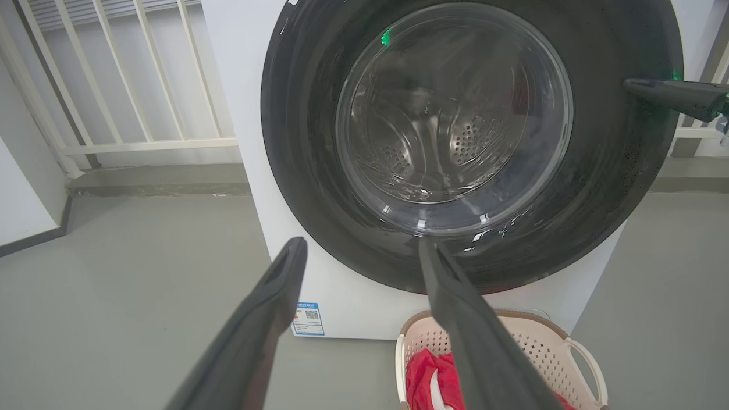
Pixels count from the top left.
### Find the distance between the washing machine door @ <473, 141> and the camera. (Unit: millimeters)
412

### Under 400 millimetres from the camera, point <352, 275>?
No

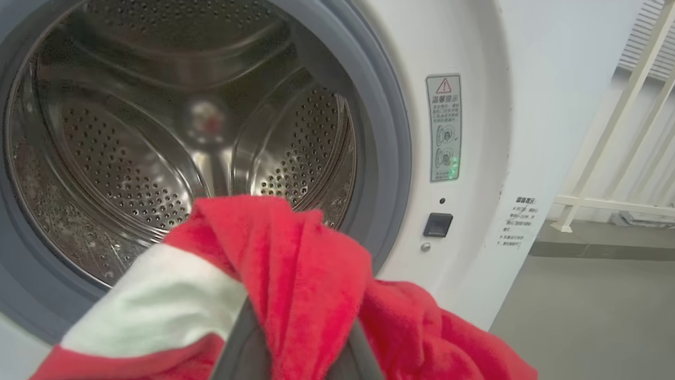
### Find the distance between point <652, 10> and the camera. (Unit: millimeters)
1267

### Under 30 millimetres from the camera, the garment @ <302, 263>?
No

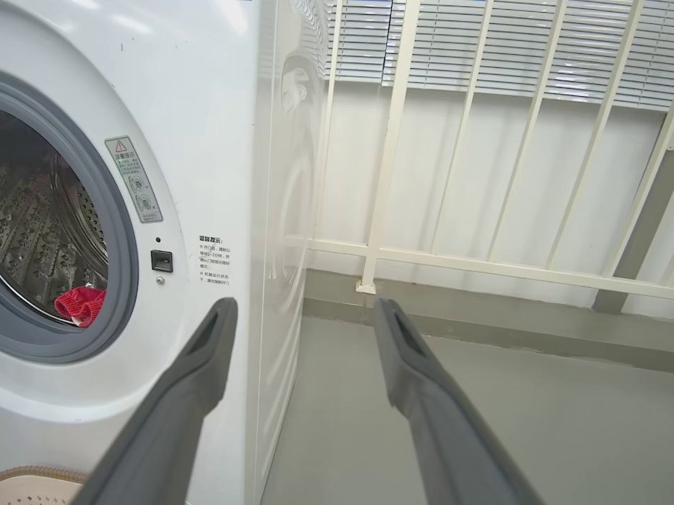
### Find the distance between the white railing @ <477, 266> and the camera. (Unit: millimeters)
1163

### Under 2000 millimetres from the camera, point <361, 102>?
Yes

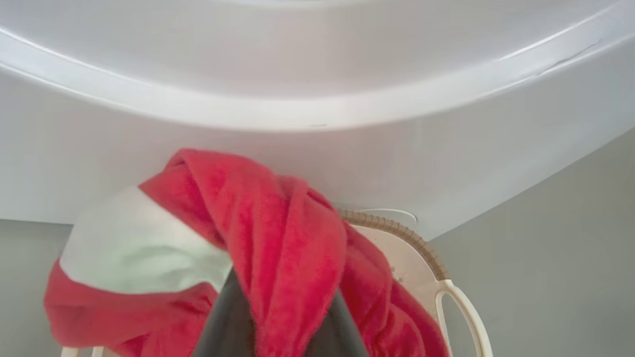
### Find the distance between point <558, 38> and the camera. (Unit: millimeters)
180

### Under 130 millimetres from the camera, point <600, 90>?
No

